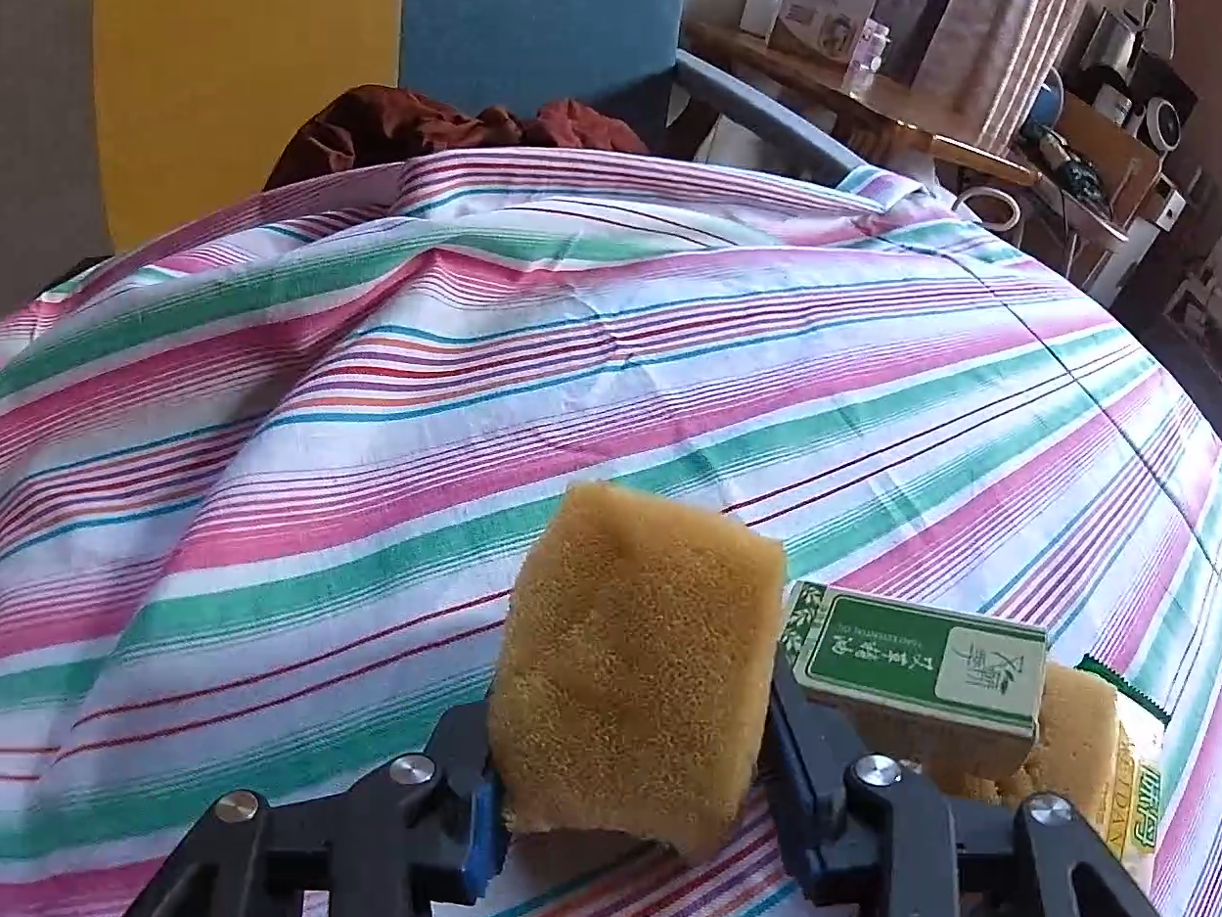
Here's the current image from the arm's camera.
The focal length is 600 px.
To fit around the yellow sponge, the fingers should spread 0.041 m.
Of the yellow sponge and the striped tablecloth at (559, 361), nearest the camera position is the yellow sponge.
